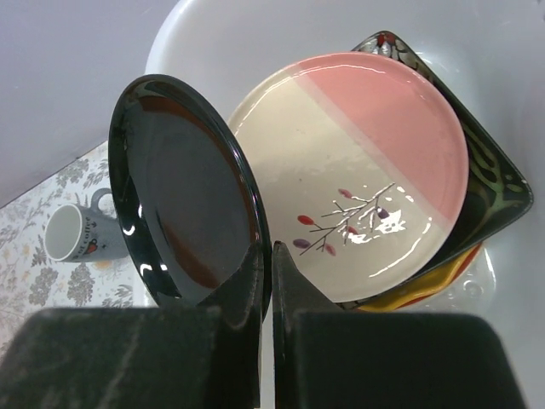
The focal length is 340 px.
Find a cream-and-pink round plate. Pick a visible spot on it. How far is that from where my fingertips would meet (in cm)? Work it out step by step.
Where the fingertips would meet: at (269, 251), depth ≈ 14.9 cm
Cream-and-pink round plate: at (352, 144), depth ≈ 27.2 cm
Forward = object depth - fingertip depth = 27.2 - 14.9 = 12.3 cm
Right of the fingertips ≈ 6.7 cm
Down from the fingertips ≈ -7.1 cm
Distance = √(forward² + right² + down²) = √(12.3² + 6.7² + (-7.1)²) = 15.7 cm
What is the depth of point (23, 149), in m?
0.502
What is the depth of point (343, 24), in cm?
28.9
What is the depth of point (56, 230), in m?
0.400
